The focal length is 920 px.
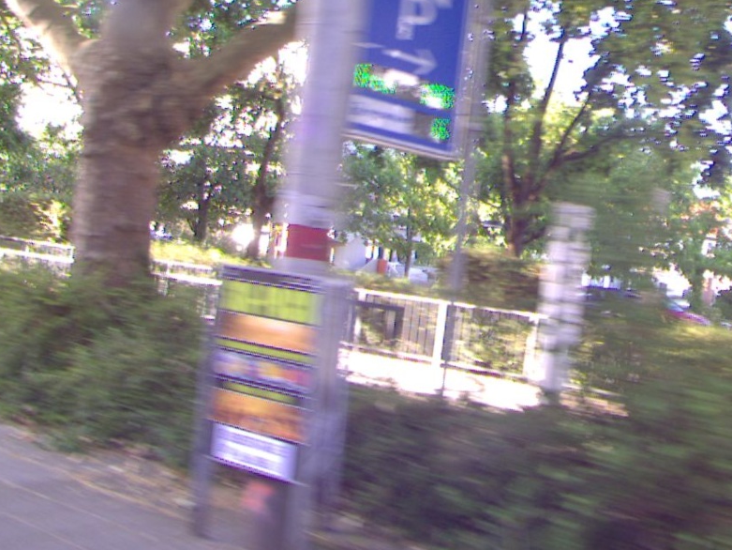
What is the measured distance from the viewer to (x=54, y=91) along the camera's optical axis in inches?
915

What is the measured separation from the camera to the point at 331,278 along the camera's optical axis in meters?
4.46

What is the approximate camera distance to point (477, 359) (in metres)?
13.1

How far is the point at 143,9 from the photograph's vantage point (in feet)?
25.6

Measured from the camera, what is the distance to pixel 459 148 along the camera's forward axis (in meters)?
7.06

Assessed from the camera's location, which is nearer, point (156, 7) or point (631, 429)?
point (631, 429)

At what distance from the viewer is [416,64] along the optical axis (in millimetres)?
6784

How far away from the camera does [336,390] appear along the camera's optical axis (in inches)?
183

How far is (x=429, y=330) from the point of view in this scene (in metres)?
13.8

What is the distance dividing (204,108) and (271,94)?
15.3 metres

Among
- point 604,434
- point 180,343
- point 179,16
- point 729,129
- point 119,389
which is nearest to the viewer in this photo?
point 604,434

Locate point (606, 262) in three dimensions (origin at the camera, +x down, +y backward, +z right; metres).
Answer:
(-0.05, -3.58, 0.96)

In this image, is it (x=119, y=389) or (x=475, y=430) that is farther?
(x=119, y=389)

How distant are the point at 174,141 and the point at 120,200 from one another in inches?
25.1

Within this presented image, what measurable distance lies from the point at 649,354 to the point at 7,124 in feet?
115

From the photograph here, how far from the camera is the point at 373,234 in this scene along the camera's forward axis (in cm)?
5462

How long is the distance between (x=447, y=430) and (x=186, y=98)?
13.2 feet

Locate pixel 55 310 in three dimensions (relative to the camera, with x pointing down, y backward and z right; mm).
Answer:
(255, -7331, -2225)

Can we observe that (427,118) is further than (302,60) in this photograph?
Yes

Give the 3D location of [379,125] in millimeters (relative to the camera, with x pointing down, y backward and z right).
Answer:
(-1014, -6642, 115)

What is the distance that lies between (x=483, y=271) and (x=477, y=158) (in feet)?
19.8

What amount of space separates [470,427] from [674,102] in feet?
21.8

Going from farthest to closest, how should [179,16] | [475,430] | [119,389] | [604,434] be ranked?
[179,16] → [119,389] → [475,430] → [604,434]
